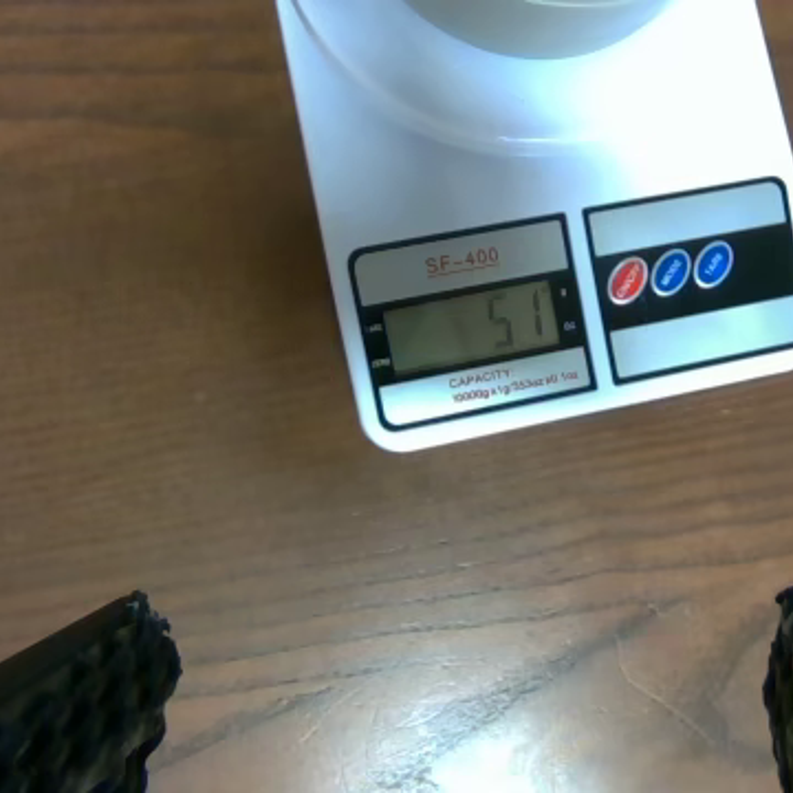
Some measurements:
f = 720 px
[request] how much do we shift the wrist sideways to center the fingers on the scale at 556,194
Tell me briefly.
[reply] Best guess: 1.0 in to the right.
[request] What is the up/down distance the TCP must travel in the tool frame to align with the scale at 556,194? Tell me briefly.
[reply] Approximately 1.2 in up.
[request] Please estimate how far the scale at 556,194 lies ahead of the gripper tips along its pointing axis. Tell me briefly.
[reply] Around 6.0 in forward.
